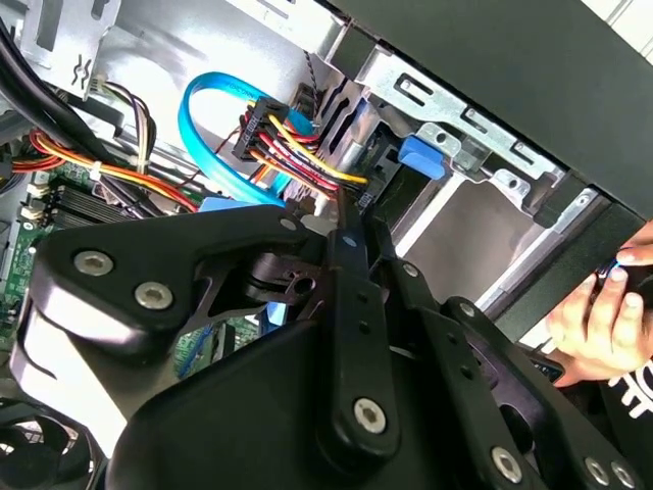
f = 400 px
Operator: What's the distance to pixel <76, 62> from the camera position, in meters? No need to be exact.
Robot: 0.21 meters
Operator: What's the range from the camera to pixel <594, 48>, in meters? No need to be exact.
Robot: 0.11 meters
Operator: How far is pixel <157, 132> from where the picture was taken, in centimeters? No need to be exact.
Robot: 29 centimeters
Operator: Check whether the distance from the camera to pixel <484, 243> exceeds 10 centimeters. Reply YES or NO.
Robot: YES
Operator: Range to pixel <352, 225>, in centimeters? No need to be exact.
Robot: 13 centimeters
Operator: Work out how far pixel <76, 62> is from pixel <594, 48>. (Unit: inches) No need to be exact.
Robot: 9 inches
